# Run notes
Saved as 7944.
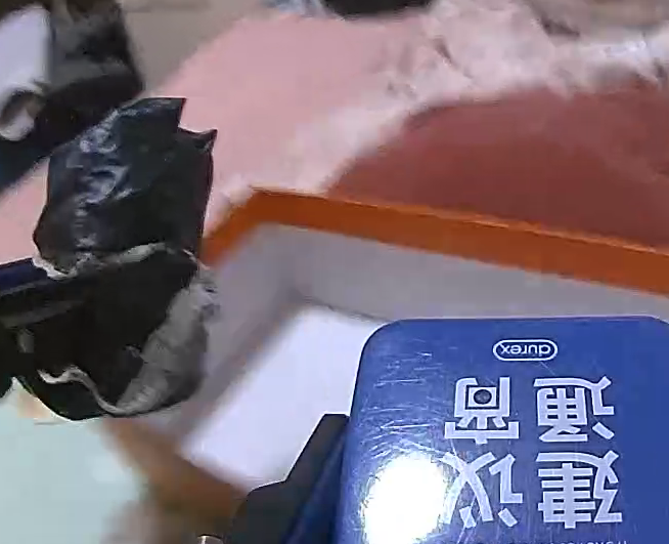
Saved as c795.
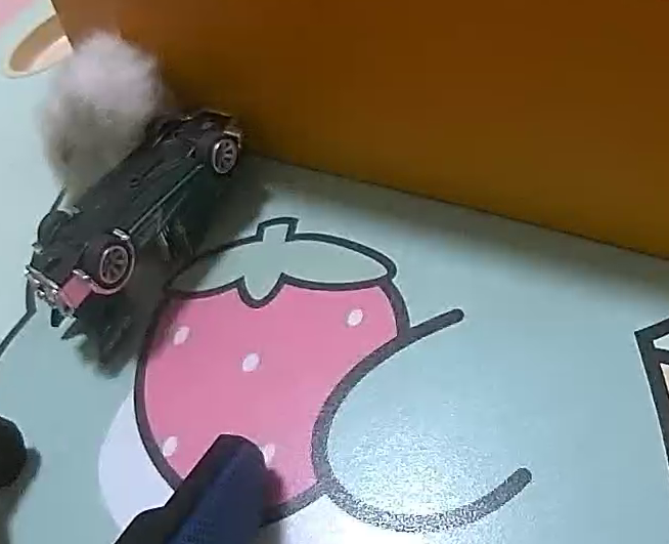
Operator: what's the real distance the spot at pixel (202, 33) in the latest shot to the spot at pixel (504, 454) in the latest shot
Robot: The estimated distance from the spot at pixel (504, 454) in the latest shot to the spot at pixel (202, 33) in the latest shot is 0.123 m.
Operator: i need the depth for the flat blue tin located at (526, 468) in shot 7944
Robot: The depth of the flat blue tin located at (526, 468) in shot 7944 is 0.095 m.
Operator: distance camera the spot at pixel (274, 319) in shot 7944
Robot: Seen from the camera, the spot at pixel (274, 319) in shot 7944 lies at a depth of 0.304 m.
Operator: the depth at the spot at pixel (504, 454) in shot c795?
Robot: The spot at pixel (504, 454) in shot c795 is at a depth of 0.109 m.
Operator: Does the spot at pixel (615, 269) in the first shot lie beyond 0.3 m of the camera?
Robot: no
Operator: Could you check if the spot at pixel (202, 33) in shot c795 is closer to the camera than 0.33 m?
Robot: yes
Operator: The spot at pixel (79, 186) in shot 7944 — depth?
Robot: Measured from the camera, the spot at pixel (79, 186) in shot 7944 is 0.157 m away.
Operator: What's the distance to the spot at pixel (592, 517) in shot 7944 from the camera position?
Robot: The distance between the lens and the spot at pixel (592, 517) in shot 7944 is 0.086 m.
